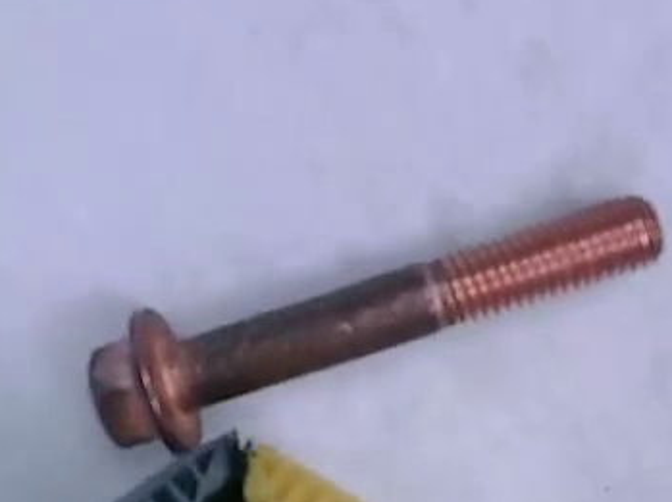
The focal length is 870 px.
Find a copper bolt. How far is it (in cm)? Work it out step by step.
Location: (362, 316)
Edge pixels: (93, 397), (612, 274)
Size in pixels = sqrt((612 - 93)^2 + (397 - 274)^2) = 533 px
Real size ≈ 7.2 cm
Depth = focal length * real size / size in pixels = 870 * 7.2 / 533 = 11.8 cm
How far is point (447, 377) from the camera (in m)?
0.125
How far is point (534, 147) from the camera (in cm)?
11.4
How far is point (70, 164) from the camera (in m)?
0.119
